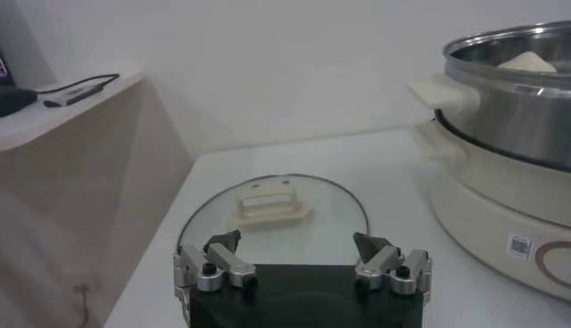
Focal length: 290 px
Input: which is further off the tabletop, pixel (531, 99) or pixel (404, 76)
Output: pixel (531, 99)
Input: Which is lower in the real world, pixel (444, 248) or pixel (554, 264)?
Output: pixel (444, 248)
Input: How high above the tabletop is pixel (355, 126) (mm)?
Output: 15 millimeters
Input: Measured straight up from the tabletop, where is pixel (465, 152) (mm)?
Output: 133 millimeters
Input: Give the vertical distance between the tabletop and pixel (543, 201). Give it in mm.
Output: 114 millimeters
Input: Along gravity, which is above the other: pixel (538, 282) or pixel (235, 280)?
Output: pixel (235, 280)
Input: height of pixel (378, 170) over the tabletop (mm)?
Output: 0 millimeters
